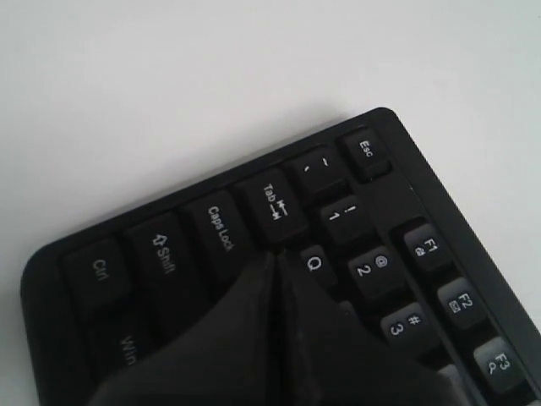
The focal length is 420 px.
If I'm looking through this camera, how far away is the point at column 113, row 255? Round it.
The camera is separated from the point at column 113, row 255 by 13 centimeters.
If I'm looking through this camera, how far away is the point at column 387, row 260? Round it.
The camera is separated from the point at column 387, row 260 by 13 centimeters.
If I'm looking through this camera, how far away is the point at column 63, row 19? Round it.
The camera is separated from the point at column 63, row 19 by 18 centimeters.
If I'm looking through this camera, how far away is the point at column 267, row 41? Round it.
The camera is separated from the point at column 267, row 41 by 18 centimeters.
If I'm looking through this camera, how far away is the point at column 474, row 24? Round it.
The camera is separated from the point at column 474, row 24 by 20 centimeters.
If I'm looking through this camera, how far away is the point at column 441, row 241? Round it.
The camera is separated from the point at column 441, row 241 by 14 centimeters.
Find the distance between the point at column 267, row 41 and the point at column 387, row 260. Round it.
The point at column 267, row 41 and the point at column 387, row 260 are 11 centimeters apart.
